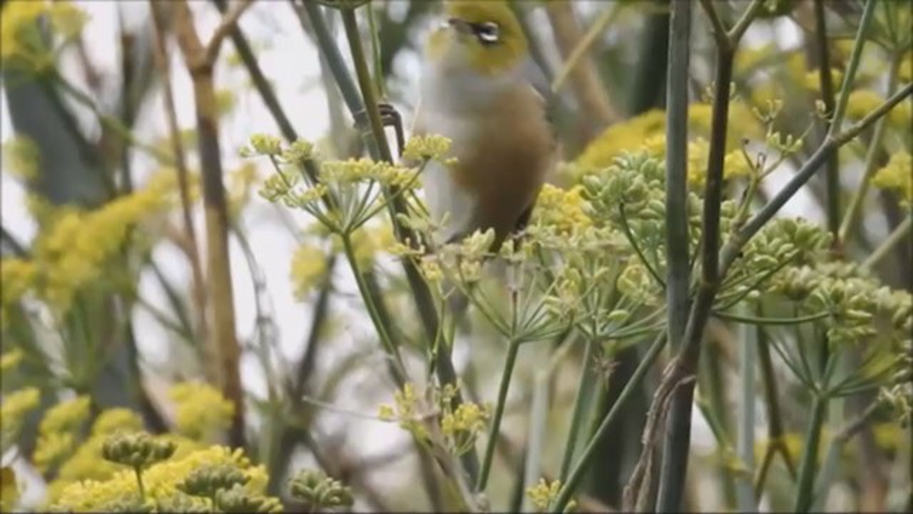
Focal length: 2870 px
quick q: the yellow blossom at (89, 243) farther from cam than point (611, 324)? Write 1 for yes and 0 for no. 1
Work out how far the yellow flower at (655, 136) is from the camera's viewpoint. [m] 0.990 m
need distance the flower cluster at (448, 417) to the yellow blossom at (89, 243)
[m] 0.425 m
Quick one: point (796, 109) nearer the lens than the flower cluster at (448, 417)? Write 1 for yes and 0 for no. 0
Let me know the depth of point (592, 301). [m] 0.786 m
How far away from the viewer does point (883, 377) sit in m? 0.890 m
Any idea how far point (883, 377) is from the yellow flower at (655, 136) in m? 0.142 m
